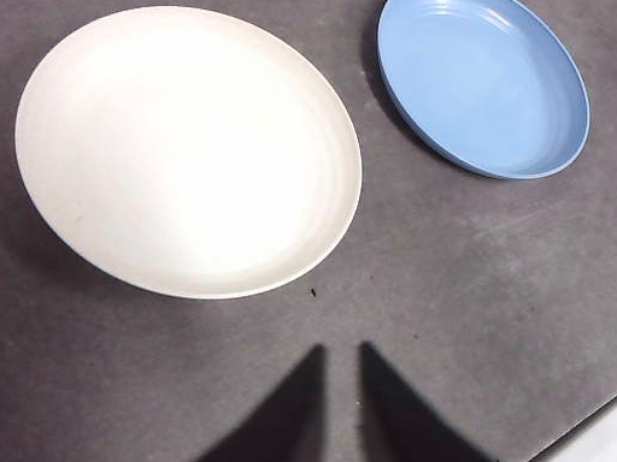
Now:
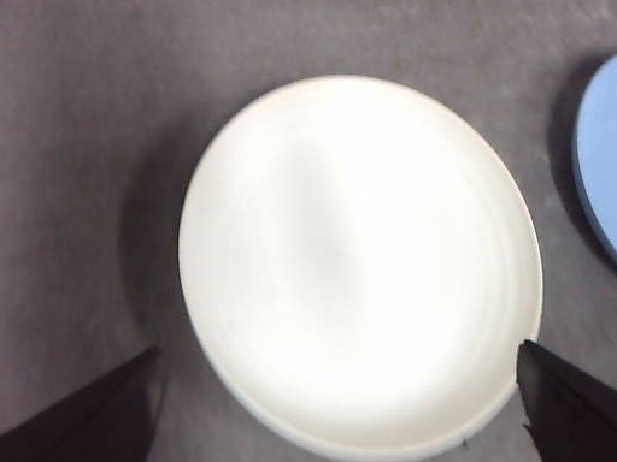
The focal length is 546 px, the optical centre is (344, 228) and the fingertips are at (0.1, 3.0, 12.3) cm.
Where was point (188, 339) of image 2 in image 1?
[41, 232]
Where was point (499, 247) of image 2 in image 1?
[324, 138]
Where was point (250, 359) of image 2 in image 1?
[104, 242]
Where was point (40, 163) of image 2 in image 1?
out of view
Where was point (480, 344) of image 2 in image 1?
[317, 214]
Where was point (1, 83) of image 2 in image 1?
out of view
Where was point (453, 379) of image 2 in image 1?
[300, 239]
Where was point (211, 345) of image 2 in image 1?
[63, 231]
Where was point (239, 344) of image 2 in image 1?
[91, 228]
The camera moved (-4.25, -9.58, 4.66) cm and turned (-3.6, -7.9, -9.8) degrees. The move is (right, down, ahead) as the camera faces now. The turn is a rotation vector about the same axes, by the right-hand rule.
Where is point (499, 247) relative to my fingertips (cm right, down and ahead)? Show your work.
In image 1: (324, 138)
Lens distortion: small
Without the rotation = (324, 138) rotated by (3.6, 7.9, 9.8) degrees = (418, 106)
Disparity in y = 106 - 247 = -141 px
Pixels from centre = 106 - 228 = -122 px
Depth = (focal length · move down - pixels from centre · move ahead) / disparity = (546 · (-9.58) - (-122) · 4.66) / (-141) = (-5230.68 - (-568.52)) / (-141) = -4662.16 / (-141) = 33.1 cm
Right of the camera = (x - centre x) · depth / focal length = (499 - 344) · 33.1 / 546 = 9.4 cm
Down from the camera = (y - centre y) · depth / focal length = (247 - 228) · 33.1 / 546 = 1.2 cm
Offset = (right, down, depth) - fingertips = (9.4, 1.2, 33.1) - (0.1, 3.0, 12.3) = (9.3, -1.8, 20.8) cm
Would closing now pinch that exact spot? no
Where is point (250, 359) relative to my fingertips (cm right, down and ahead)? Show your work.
In image 1: (104, 242)
Lens distortion: small
Without the rotation = (104, 242) rotated by (3.6, 7.9, 9.8) degrees = (192, 175)
Disparity in y = 175 - 359 = -184 px
Pixels from centre = 175 - 228 = -53 px
Depth = (focal length · move down - pixels from centre · move ahead) / disparity = (546 · (-9.58) - (-53) · 4.66) / (-184) = (-5230.68 - (-246.98)) / (-184) = -4983.7 / (-184) = 27.1 cm
Right of the camera = (x - centre x) · depth / focal length = (250 - 344) · 27.1 / 546 = -4.7 cm
Down from the camera = (y - centre y) · depth / focal length = (359 - 228) · 27.1 / 546 = 6.5 cm
Offset = (right, down, depth) - fingertips = (-4.7, 6.5, 27.1) - (0.1, 3.0, 12.3) = (-4.8, 3.5, 14.8) cm
Would closing now pinch that exact spot? no
